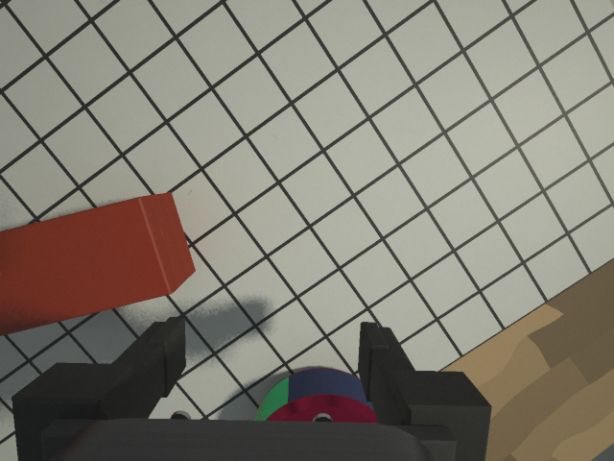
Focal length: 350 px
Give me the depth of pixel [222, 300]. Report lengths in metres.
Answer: 0.211 m
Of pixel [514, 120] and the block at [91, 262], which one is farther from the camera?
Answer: pixel [514, 120]
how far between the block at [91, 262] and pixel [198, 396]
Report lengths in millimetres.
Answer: 113 mm
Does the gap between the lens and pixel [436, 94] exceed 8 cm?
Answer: yes
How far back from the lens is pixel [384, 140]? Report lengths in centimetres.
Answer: 19.9 cm
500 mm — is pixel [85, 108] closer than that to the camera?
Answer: yes
